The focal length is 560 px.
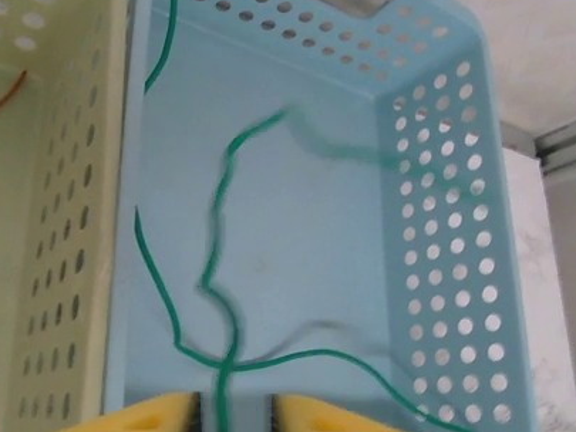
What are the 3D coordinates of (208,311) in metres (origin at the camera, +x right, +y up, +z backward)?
(-0.039, -0.047, -0.266)

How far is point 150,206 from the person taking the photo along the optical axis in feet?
0.862

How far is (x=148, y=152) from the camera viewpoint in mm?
270

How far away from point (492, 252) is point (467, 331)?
0.144 ft

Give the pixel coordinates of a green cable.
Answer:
(214, 238)

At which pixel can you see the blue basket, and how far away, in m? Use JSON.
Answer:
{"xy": [445, 195], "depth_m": 0.329}

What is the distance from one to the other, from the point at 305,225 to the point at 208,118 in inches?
3.17

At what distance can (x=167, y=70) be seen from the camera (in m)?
0.290

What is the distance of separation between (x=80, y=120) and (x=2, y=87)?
67 millimetres

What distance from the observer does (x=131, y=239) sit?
167 mm

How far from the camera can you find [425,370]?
12.24 inches

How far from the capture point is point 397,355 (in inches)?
12.87

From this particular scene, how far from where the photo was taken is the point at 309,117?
0.346 m

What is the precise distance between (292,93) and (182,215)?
115 millimetres

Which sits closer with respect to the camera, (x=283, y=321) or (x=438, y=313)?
(x=283, y=321)

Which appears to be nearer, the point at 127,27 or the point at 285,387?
the point at 127,27

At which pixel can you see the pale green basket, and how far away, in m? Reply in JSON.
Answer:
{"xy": [71, 195], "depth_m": 0.192}

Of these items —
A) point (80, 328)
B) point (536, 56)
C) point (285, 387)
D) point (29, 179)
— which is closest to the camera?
point (80, 328)

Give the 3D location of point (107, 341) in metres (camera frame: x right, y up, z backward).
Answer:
(-0.052, -0.036, -0.154)

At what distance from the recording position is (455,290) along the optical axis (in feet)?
1.016
